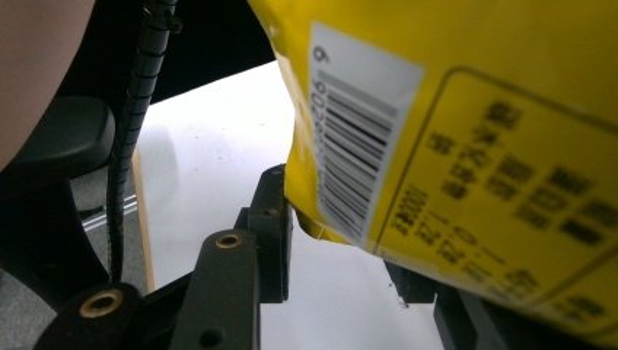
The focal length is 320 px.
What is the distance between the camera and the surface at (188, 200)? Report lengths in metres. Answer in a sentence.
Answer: The camera sees the surface at (188, 200) at a depth of 0.252 metres.
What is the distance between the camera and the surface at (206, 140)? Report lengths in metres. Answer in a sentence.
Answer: The camera sees the surface at (206, 140) at a depth of 0.298 metres.
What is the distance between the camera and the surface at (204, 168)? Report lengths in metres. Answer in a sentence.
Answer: The camera sees the surface at (204, 168) at a depth of 0.274 metres.
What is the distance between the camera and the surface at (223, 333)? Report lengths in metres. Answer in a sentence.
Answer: The camera sees the surface at (223, 333) at a depth of 0.051 metres.
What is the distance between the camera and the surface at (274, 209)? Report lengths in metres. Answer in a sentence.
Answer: The camera sees the surface at (274, 209) at a depth of 0.085 metres.
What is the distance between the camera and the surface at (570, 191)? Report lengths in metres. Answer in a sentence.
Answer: The camera sees the surface at (570, 191) at a depth of 0.038 metres.
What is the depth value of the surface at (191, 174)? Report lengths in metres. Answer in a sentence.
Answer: From where the picture was taken, the surface at (191, 174) is about 0.272 metres away.
